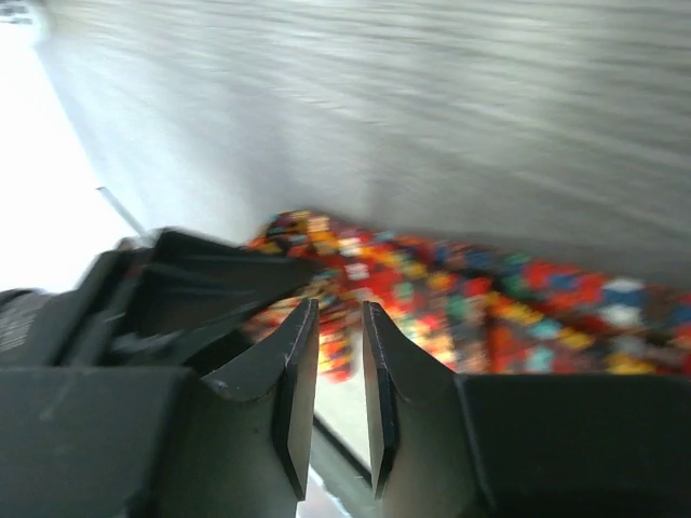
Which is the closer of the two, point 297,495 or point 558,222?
point 297,495

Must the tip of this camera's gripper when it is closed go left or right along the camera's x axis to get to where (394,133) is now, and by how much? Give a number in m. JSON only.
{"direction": "right", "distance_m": 0.018}

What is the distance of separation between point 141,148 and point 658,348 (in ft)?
1.273

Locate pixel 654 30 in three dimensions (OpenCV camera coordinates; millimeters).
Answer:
(56, -42, 77)

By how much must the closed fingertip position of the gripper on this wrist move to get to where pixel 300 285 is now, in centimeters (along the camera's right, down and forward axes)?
(-1.9, -0.5, 5.0)

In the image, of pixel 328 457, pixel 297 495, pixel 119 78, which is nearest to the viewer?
pixel 297 495

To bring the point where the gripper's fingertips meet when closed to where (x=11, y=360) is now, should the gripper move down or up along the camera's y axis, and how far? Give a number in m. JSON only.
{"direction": "down", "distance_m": 0.021}

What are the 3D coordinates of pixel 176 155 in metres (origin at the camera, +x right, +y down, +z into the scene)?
(-0.124, -0.074, 0.306)

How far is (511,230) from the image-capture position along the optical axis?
0.121 metres

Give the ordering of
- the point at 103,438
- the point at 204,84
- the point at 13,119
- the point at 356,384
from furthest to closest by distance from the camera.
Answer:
the point at 13,119 → the point at 356,384 → the point at 204,84 → the point at 103,438

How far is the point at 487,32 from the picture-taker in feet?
0.326

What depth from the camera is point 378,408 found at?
0.252 ft

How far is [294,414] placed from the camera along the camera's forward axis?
79 mm

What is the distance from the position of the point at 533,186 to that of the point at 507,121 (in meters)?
0.018

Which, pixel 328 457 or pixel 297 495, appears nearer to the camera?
pixel 297 495

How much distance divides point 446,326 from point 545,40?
93 millimetres

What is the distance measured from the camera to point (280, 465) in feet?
0.223

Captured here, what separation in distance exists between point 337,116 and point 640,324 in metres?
0.113

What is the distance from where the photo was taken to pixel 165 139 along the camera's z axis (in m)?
0.307

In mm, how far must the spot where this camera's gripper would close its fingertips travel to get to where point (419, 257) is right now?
34

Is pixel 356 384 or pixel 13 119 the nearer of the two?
pixel 356 384

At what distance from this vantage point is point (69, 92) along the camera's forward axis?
0.484m

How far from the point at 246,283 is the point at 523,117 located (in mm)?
142

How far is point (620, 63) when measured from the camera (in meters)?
0.083

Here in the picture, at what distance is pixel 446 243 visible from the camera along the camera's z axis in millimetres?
143

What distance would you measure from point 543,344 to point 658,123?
0.063 m

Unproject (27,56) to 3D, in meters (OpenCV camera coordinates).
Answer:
(-0.435, -0.275, 0.570)
